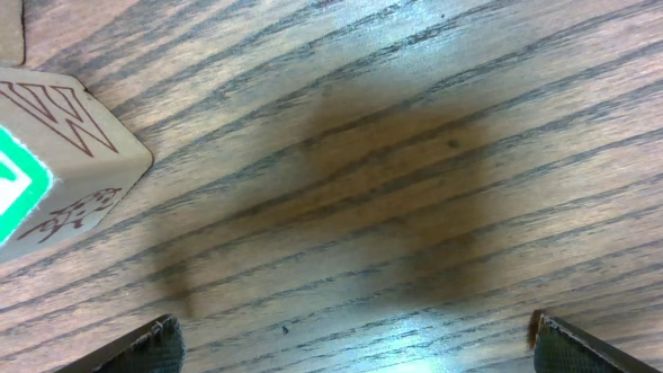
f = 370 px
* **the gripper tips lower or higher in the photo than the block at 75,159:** lower
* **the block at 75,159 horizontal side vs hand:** left
